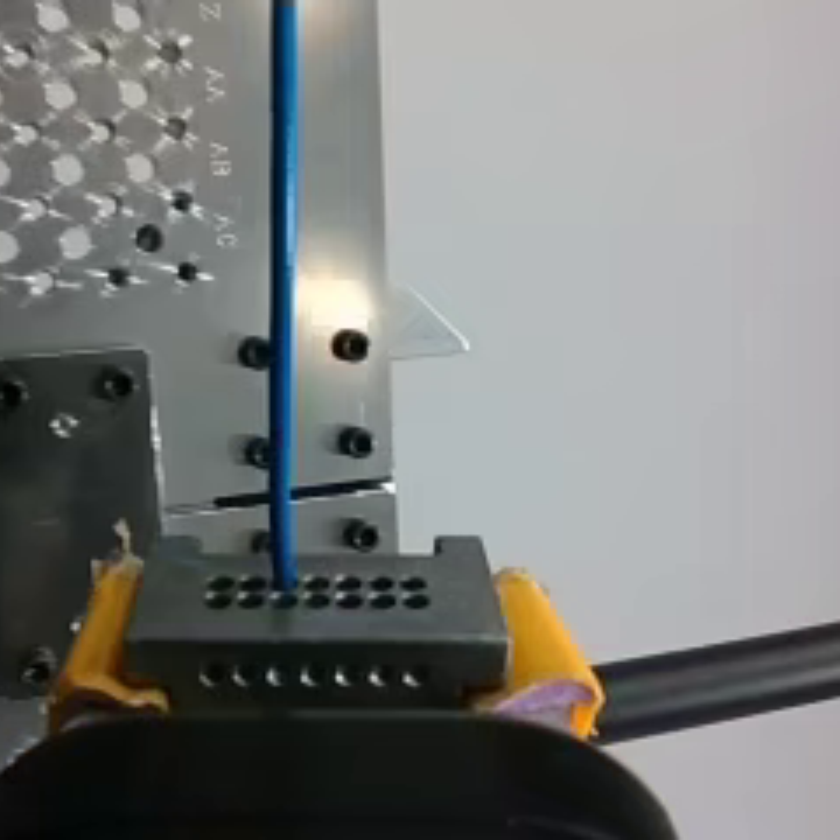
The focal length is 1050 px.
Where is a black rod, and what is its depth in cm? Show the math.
Position in the image: (817, 659)
Edges: (812, 629), (825, 697)
Span in the image = √((825 - 812)² + (697 - 629)²) = 69 px
Real span ≈ 2.7 cm
Depth = focal length · real span / span in the image = 1050 · 2.7 / 69 = 41.1 cm
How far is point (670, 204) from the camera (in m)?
0.372
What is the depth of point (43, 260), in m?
0.293
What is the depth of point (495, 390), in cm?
36.9
